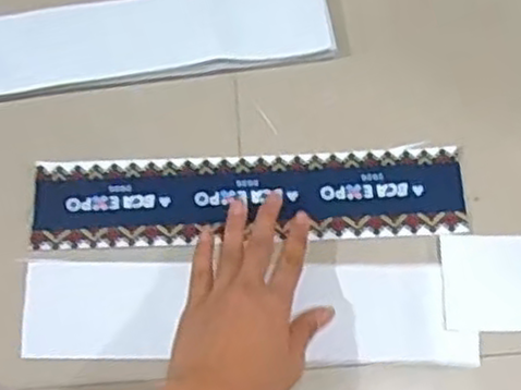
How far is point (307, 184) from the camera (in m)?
0.621
